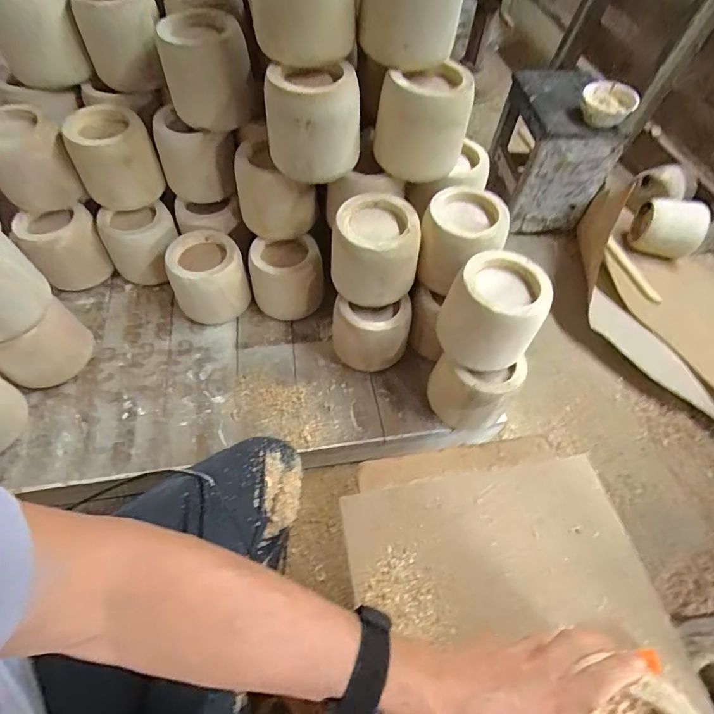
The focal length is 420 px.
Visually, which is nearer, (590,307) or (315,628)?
(315,628)

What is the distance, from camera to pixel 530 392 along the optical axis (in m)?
0.897

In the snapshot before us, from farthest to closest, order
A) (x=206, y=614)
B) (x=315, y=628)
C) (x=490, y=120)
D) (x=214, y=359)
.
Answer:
(x=490, y=120)
(x=214, y=359)
(x=315, y=628)
(x=206, y=614)

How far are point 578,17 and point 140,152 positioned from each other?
4.604 feet

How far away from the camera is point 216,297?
0.813 m

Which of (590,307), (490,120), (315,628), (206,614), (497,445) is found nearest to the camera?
(206,614)

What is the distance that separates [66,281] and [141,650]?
2.832 feet

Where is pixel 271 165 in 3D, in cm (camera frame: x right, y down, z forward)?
(-14.5, -32.4, 70.9)

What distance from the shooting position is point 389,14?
57.2 centimetres

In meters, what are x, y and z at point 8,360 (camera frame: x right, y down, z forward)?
(-0.576, 0.006, 0.691)

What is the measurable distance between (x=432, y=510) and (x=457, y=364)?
234 mm

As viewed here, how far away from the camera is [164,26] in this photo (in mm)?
699

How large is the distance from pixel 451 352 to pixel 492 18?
136.7cm

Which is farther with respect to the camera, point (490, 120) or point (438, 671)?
point (490, 120)

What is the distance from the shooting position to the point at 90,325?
82.4 cm

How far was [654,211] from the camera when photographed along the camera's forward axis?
3.476 ft

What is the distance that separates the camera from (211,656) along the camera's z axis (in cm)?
23.3

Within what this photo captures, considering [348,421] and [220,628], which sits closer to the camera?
[220,628]

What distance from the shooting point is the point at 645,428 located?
874 mm

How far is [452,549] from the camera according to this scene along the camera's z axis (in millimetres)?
455

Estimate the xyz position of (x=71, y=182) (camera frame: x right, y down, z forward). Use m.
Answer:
(-0.551, -0.337, 0.809)

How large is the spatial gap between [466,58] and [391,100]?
3.831ft

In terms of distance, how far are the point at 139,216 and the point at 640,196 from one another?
1282 mm
